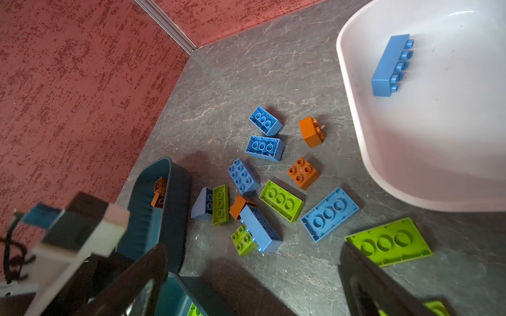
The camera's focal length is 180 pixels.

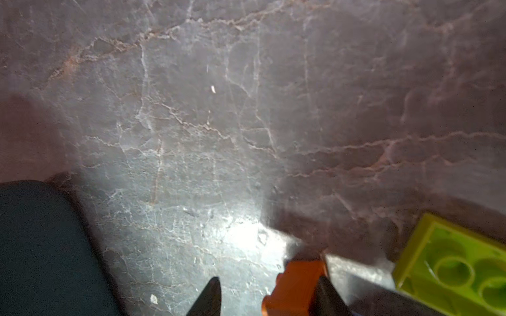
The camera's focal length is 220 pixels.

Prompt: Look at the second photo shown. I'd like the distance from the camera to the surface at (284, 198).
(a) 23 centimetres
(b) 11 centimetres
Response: b

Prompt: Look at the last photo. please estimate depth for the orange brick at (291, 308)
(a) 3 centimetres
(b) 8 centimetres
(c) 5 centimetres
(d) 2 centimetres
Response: b

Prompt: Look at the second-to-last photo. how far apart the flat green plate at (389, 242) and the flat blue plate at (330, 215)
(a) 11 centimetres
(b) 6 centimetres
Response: b

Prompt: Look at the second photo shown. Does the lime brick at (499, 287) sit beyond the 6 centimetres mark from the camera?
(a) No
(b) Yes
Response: b

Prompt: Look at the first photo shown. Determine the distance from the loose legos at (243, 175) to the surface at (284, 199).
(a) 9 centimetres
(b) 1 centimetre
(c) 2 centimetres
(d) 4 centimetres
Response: a

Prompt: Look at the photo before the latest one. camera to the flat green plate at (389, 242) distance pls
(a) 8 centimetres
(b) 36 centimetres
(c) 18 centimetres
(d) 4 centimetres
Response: c

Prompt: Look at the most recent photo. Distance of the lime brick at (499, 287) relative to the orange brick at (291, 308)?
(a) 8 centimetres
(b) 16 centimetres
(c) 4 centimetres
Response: a

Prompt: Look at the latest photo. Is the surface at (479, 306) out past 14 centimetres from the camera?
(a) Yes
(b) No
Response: b

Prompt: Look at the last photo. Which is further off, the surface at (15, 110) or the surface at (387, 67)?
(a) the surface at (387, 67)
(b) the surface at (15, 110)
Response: b

